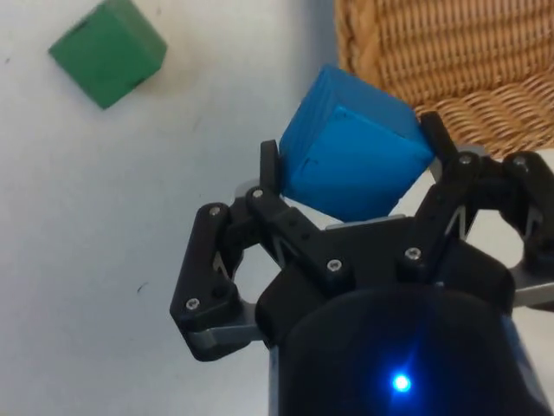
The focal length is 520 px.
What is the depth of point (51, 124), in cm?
40.3
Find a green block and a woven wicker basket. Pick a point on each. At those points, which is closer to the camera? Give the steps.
Green block: at (112, 49), depth ~ 32.7 cm
Woven wicker basket: at (472, 61), depth ~ 38.3 cm
Depths: 32.7 < 38.3
Closer: green block
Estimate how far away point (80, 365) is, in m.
0.545
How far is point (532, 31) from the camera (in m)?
0.373
